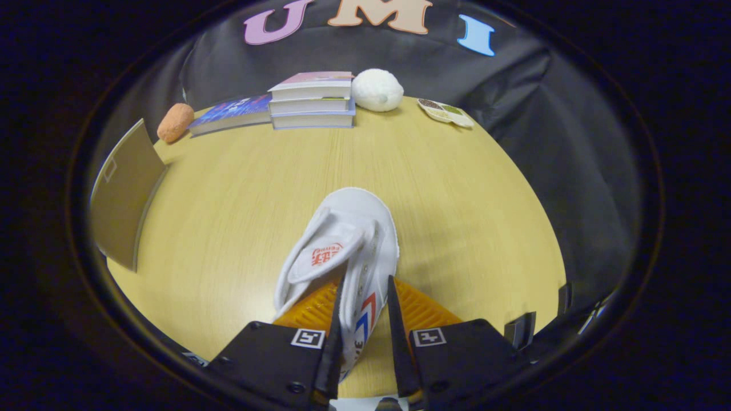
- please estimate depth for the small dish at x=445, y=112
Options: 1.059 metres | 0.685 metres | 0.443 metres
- 0.443 metres
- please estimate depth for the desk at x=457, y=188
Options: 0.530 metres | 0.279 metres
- 0.279 metres
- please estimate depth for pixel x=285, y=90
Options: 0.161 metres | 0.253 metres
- 0.253 metres
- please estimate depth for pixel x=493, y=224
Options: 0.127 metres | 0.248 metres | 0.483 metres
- 0.248 metres
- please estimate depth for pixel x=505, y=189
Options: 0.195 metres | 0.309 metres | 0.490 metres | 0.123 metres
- 0.309 metres
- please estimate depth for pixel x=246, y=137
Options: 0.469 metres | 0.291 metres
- 0.291 metres
